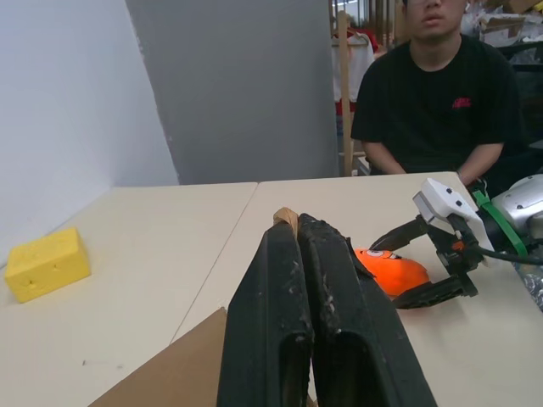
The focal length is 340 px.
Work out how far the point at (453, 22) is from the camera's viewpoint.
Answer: ~83.8 centimeters.
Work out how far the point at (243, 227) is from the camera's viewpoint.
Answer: ~57.9 centimeters.
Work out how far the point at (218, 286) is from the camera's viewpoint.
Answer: ~45.0 centimeters.
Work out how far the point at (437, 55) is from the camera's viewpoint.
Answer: ~88.2 centimeters.
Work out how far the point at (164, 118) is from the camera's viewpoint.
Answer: ~99.8 centimeters.
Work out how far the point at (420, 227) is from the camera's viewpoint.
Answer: ~36.6 centimeters.
